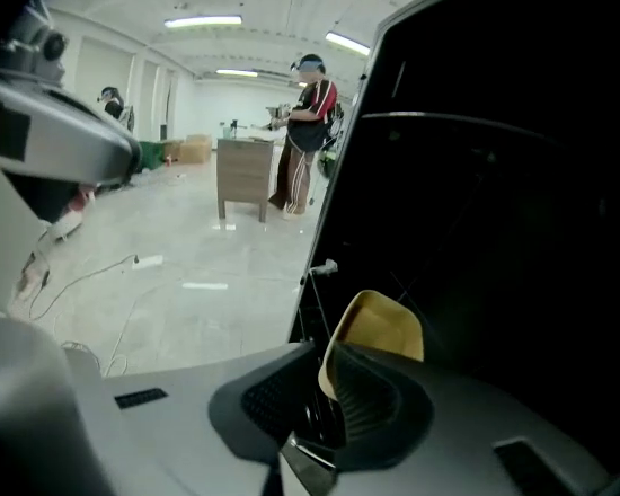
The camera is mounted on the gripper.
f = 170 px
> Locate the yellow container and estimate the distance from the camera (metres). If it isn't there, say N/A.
(383, 324), 0.25 m
